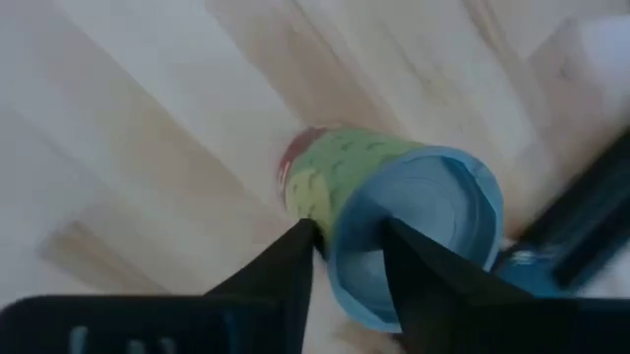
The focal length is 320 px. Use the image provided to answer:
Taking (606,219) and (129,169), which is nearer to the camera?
(129,169)

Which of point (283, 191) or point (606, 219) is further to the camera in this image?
point (606, 219)

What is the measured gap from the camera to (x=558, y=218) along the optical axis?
0.213 meters

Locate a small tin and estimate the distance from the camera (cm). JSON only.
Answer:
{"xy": [394, 211], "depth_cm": 10.2}

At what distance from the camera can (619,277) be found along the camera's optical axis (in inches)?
9.45

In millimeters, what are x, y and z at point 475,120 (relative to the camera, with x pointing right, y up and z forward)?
(98, 36, 195)

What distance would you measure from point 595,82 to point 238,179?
24.7cm

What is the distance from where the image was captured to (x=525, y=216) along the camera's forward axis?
223mm

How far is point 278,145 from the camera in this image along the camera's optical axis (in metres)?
0.165

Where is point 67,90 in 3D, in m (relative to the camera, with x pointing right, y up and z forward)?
(-0.109, 0.038, 0.135)

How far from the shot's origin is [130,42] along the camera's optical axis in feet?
0.451

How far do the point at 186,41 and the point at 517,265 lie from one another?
0.779 ft

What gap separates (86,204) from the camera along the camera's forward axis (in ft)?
0.478

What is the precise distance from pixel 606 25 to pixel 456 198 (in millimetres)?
206

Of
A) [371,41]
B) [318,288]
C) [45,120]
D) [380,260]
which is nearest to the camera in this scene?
[380,260]

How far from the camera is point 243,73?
0.153m

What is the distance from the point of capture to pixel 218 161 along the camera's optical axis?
0.518 ft

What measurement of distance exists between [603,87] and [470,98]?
11.2cm
